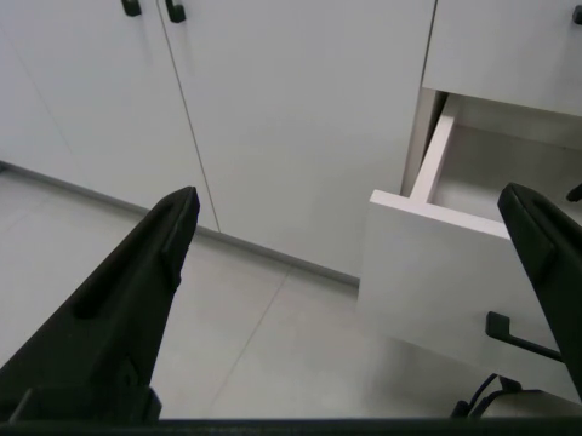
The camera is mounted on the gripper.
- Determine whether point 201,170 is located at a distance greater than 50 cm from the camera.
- Yes
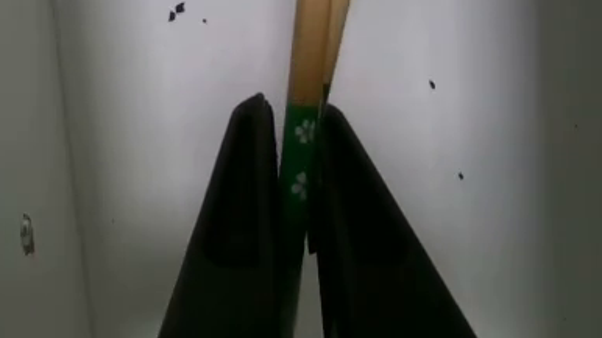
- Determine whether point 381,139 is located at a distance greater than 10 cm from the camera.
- Yes
